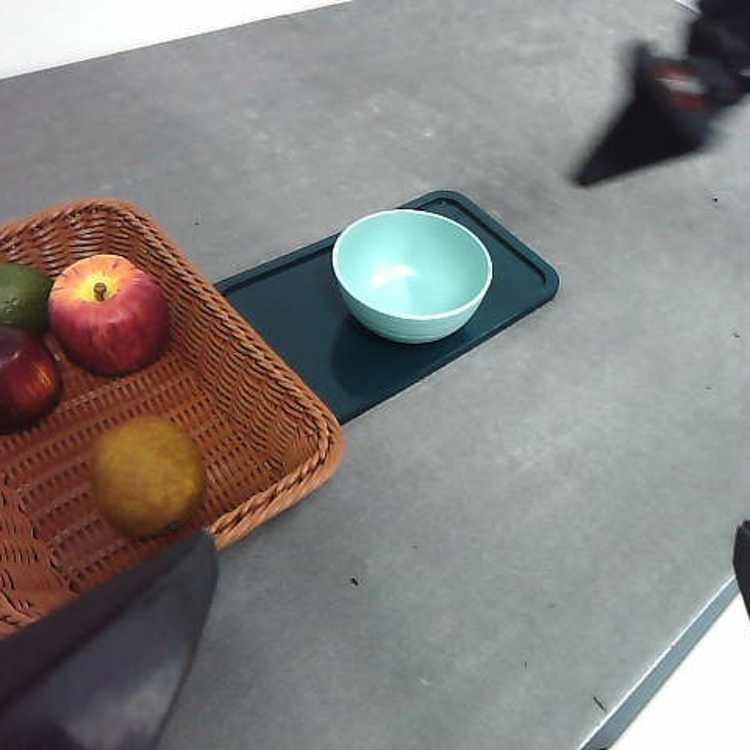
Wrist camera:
<question>I'm trying to figure out which is farther from the gripper's fingertips, the yellowish fruit or the dark purple-red fruit at [10, 377]. Which is it?</question>
<answer>dark purple-red fruit</answer>
<question>which way do i move the gripper sideways to get away from the red apple?</question>
<answer>right</answer>
<question>In the camera image, which side of the gripper is the woven basket at [266, 424] on: left or right?</question>
<answer>left</answer>
<question>When the woven basket at [266, 424] is moved to the red apple, is the motion up or down in the image?</question>
<answer>up</answer>
